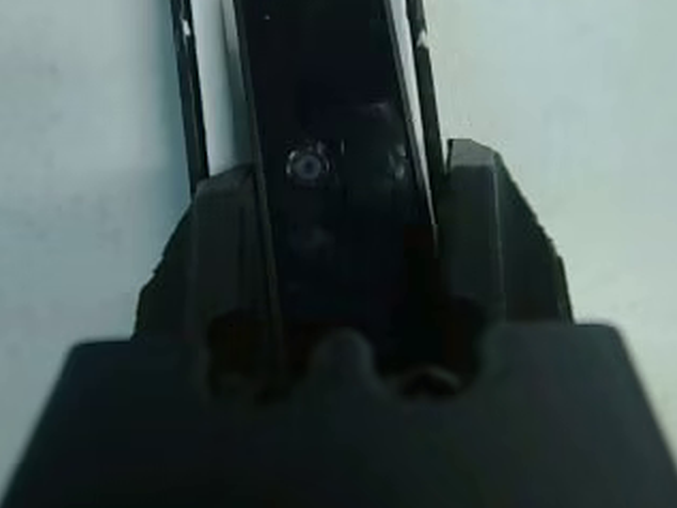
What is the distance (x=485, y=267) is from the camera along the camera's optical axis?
84 mm

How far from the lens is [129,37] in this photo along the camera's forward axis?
0.16m

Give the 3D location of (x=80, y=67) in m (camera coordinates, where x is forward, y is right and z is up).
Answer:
(0.159, -0.066, 0.047)

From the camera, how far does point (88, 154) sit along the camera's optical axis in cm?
16.0

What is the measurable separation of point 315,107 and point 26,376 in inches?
4.02

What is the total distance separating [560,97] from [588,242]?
41 mm

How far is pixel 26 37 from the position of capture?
15.7cm

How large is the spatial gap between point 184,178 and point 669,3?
5.72 inches

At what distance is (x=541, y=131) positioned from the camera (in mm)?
171

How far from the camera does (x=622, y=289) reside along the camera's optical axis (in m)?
0.17

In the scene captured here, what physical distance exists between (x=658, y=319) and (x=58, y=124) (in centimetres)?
16.7

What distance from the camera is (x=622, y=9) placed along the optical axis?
0.17m

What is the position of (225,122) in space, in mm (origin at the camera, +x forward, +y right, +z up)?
(134, -24, 28)

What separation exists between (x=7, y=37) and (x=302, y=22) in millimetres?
88

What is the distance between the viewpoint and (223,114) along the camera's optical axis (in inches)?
5.28

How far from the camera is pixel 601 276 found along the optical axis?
173 mm

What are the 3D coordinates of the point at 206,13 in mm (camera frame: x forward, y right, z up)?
(137, -29, 53)
